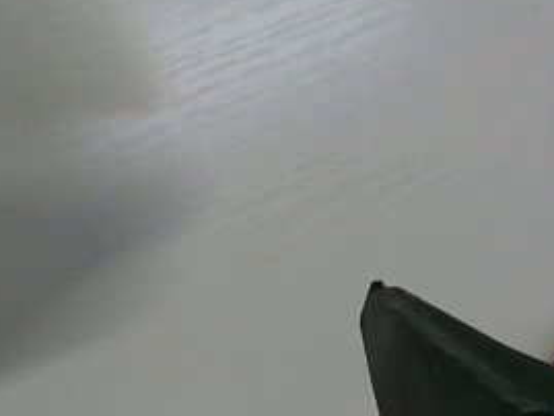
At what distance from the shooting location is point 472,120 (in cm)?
22.8

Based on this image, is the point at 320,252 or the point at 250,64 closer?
the point at 250,64

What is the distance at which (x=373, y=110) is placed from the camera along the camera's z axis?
208 mm

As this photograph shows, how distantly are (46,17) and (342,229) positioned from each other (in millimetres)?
103

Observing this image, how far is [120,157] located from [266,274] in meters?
0.059

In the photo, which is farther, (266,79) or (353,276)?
(353,276)

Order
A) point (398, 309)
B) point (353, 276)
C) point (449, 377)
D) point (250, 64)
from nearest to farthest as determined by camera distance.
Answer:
point (449, 377) → point (398, 309) → point (250, 64) → point (353, 276)

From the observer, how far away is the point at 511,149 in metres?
0.242

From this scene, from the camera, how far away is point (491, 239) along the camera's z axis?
25.8cm

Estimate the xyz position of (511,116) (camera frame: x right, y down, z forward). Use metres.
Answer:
(0.064, -0.025, 0.234)

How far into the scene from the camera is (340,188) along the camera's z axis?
215 millimetres

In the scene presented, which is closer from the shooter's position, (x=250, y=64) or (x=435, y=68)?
(x=250, y=64)

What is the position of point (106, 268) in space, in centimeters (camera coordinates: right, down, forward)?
(-4.1, 1.5, 19.0)

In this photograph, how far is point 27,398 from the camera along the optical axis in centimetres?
19.7

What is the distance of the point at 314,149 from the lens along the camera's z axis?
20.4 cm

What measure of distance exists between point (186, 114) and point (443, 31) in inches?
2.77

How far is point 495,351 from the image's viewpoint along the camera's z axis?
11.1 cm

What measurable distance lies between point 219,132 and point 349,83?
0.035 metres

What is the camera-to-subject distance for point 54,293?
18.5 cm

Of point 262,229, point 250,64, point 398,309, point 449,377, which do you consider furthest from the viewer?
point 262,229

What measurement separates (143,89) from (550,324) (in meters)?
0.189

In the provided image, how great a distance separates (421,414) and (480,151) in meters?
0.128

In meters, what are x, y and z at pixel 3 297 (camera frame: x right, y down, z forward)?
(-0.063, 0.021, 0.179)
